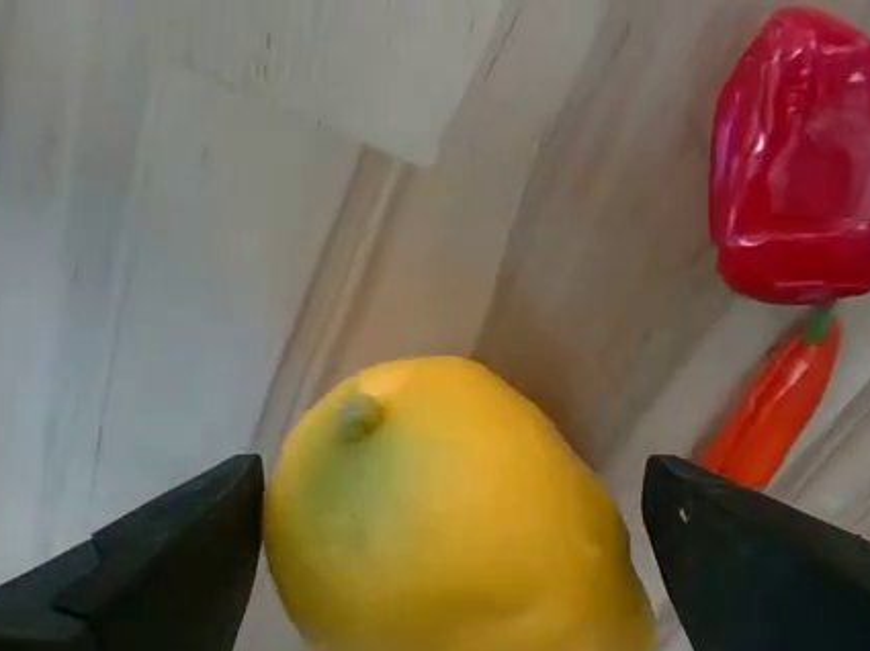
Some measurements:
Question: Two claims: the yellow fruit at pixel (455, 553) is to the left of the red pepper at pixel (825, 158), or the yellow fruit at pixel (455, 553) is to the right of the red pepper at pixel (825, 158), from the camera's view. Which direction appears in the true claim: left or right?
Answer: Left

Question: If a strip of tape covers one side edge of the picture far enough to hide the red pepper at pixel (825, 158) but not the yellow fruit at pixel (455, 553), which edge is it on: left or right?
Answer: Right

